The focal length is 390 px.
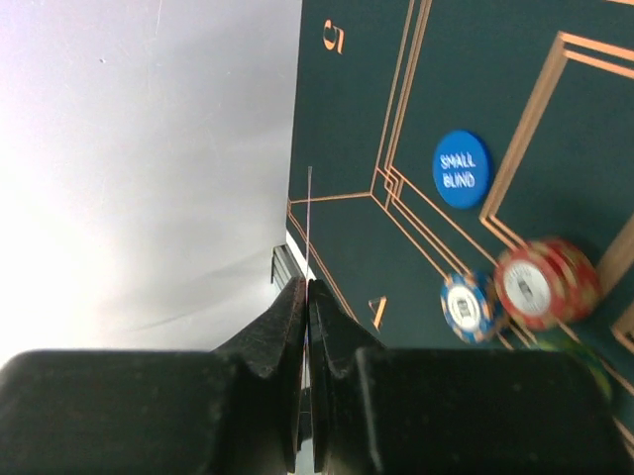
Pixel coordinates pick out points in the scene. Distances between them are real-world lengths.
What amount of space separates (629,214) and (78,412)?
0.669 ft

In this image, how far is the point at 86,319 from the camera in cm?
65.6

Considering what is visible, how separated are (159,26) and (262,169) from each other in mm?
228

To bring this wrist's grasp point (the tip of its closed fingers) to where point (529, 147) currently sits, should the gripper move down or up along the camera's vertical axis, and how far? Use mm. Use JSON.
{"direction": "up", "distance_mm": 65}

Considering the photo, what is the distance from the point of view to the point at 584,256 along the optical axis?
0.599 feet

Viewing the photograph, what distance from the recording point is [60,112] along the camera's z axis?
456 mm

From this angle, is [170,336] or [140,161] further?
[170,336]

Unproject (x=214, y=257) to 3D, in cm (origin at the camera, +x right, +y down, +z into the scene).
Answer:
(-17.3, 3.7, 67.2)

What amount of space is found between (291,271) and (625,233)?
1.654 feet

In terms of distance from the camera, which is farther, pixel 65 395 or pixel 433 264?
pixel 433 264

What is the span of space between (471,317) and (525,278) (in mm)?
46

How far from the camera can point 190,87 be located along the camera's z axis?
0.490 meters

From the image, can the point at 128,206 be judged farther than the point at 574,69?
Yes

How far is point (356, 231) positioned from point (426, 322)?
12.8cm

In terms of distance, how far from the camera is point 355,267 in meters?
0.423

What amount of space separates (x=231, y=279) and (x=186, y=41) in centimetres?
40.6

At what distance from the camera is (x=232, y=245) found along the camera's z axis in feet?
2.195

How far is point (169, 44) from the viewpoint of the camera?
452mm

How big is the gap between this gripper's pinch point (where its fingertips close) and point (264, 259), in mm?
574

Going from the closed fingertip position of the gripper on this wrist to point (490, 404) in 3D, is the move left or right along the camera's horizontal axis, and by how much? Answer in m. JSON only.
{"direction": "right", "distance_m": 0.017}

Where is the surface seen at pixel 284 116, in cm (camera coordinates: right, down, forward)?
(-4.2, -16.9, 55.0)

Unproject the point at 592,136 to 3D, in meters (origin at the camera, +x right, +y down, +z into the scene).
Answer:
(0.124, -0.045, 0.172)

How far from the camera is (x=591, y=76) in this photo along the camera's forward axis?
0.169 m

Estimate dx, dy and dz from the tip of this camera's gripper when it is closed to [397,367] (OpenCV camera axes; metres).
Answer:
(0.010, -0.007, -0.116)

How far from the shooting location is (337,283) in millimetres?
475

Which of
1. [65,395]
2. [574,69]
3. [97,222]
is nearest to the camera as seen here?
[65,395]

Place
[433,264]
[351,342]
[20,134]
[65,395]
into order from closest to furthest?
[65,395] → [351,342] → [433,264] → [20,134]
